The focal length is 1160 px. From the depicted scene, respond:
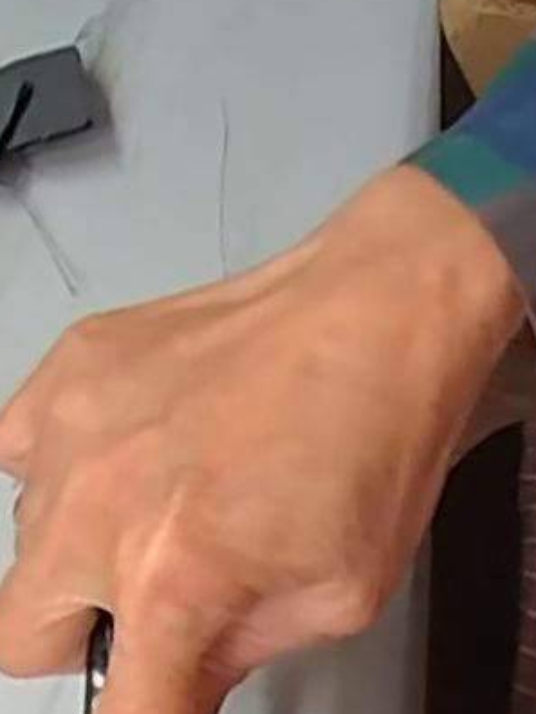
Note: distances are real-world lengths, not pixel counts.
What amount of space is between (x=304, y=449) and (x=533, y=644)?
191mm

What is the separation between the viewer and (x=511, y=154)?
250mm

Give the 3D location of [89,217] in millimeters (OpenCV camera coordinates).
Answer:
(-62, -48, 398)

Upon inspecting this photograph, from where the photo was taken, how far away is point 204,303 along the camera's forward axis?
252 millimetres

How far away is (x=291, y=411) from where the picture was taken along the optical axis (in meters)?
0.226

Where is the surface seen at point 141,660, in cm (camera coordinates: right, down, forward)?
(-2.4, 5.7, 22.3)

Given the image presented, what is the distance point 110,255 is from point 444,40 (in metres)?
0.157

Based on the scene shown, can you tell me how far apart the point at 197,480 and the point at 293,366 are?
0.097ft

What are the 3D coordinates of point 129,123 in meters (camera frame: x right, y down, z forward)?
(-0.051, -0.085, 0.419)

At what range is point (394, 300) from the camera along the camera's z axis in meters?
0.234

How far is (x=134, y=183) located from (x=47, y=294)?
0.177 feet

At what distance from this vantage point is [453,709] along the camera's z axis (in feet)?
1.264

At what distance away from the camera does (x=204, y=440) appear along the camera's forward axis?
226 millimetres

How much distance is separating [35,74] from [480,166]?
0.214 meters

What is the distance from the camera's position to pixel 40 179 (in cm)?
39.8

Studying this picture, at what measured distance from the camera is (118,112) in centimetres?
42.0

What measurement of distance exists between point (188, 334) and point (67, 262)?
6.18 inches

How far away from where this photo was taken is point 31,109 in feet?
1.314
